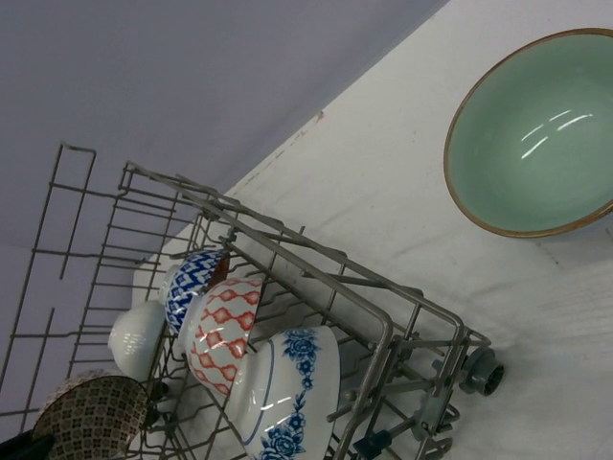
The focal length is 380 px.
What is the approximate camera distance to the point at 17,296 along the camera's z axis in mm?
704

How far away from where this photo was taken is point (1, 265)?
0.673 meters

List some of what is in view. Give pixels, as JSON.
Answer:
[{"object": "rack", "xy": [383, 317]}, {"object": "mint green bowl", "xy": [532, 134]}]
